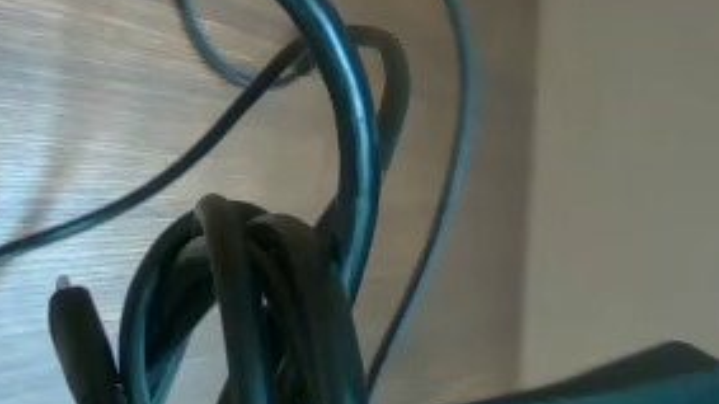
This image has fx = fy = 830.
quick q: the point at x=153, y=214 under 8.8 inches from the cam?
No.
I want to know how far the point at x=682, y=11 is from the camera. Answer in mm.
862
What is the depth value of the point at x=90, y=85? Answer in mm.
346
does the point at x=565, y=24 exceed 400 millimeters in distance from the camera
Yes.
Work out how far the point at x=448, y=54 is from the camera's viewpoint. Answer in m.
0.694
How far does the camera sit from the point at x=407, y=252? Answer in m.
0.645
